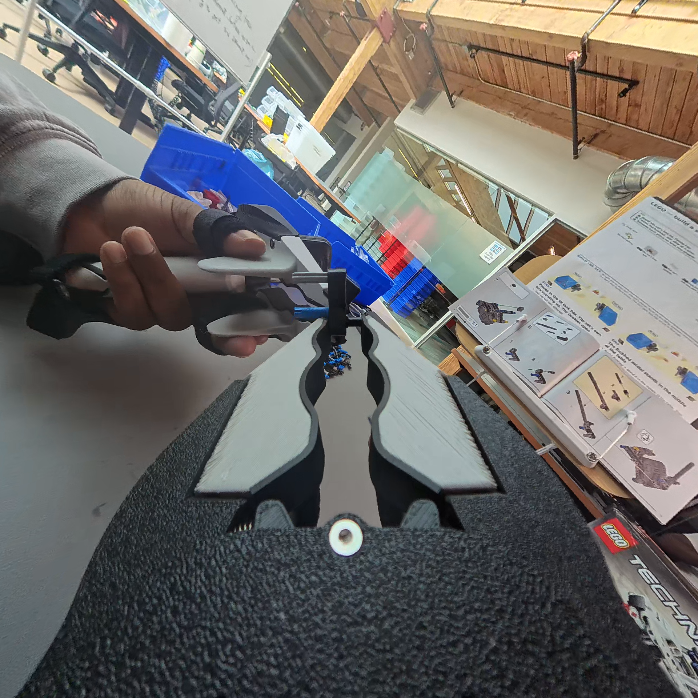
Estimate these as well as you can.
The photo places the surface at [113, 187] at a depth of 0.2 m.
From the surface at [113, 187] to the surface at [252, 60] it is 2.5 m.
The depth at the surface at [197, 23] is 1.6 m.
Straight-line distance, the surface at [544, 56] to the surface at [644, 229]: 4.7 m.
The z-distance from the camera to the surface at [23, 255] is 0.2 m.
In camera coordinates, the surface at [563, 24] has a depth of 2.7 m.
